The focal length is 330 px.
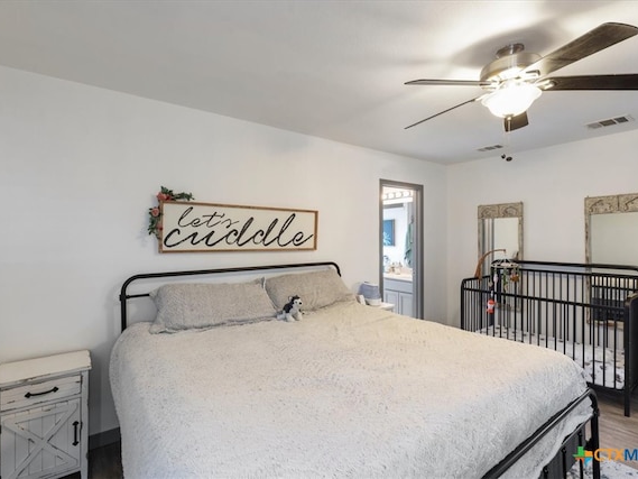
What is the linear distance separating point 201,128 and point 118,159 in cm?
69

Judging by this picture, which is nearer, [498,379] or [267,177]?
[498,379]

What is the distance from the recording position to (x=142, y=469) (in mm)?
1051

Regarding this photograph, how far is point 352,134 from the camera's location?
332cm

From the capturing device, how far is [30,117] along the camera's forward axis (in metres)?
2.04

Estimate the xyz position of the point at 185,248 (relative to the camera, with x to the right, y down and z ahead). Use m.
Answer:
(-1.07, 0.07, 2.60)

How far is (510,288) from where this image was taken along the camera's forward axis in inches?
161

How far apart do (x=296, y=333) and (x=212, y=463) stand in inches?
50.1

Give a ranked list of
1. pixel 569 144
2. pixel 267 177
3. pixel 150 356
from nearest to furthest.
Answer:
1. pixel 150 356
2. pixel 267 177
3. pixel 569 144

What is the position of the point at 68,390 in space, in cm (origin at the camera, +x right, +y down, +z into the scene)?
(-142, 86, 184)

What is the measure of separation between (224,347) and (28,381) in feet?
3.38

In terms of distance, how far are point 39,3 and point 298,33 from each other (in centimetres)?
117

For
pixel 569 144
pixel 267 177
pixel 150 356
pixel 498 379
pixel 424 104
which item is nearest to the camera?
pixel 498 379

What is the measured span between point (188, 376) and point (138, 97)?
206 centimetres

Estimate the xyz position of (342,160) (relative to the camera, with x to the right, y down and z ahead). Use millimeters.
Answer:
(256, -870, 3665)

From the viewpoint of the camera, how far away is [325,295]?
2969 mm

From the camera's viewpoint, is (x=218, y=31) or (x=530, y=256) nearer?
(x=218, y=31)

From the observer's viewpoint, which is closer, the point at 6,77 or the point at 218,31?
the point at 218,31

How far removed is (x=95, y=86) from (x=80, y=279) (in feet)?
4.37

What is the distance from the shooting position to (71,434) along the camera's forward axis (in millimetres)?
1841

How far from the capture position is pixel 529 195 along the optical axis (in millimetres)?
3975

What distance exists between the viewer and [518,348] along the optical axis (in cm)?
184

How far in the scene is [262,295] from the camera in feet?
8.73
